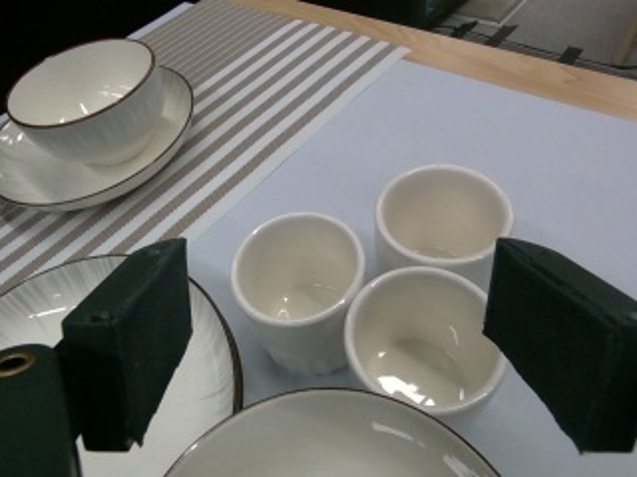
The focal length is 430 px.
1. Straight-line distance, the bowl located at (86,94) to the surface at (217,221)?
It's about 17.7 cm.
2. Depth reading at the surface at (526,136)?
The camera is 32.9 cm from the surface at (526,136).
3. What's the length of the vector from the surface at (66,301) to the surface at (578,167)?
My estimate is 34.5 cm.
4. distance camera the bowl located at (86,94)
36.5 cm.
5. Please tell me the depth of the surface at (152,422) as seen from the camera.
Around 22.1 cm.
